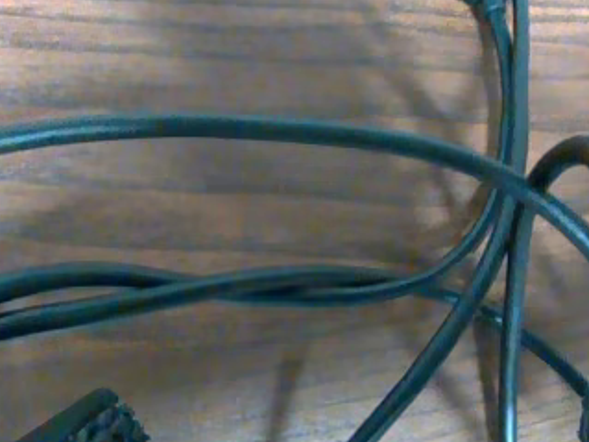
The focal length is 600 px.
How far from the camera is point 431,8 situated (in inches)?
6.73

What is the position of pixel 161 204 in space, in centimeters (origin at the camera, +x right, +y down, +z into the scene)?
(-3.0, -0.4, 14.4)

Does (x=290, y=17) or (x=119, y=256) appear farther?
(x=290, y=17)

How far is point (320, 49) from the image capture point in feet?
0.527

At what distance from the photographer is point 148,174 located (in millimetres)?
144

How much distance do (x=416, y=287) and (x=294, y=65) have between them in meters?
0.066

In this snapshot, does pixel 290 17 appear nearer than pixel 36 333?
No

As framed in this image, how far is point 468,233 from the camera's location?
158mm

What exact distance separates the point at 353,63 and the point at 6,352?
0.107 m

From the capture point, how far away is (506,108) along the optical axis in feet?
0.554

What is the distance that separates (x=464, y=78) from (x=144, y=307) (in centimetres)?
10.7

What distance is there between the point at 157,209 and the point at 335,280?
0.045 metres

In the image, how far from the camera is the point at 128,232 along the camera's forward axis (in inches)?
5.55

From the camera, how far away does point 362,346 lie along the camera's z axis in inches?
5.81

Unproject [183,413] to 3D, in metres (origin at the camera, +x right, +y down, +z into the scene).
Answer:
(-0.024, 0.042, 0.136)

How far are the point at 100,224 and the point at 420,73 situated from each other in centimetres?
9.3

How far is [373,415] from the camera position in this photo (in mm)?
145

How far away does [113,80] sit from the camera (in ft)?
0.481

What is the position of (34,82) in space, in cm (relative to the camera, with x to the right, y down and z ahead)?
(-5.9, -3.2, 14.3)

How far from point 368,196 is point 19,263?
8.2 centimetres
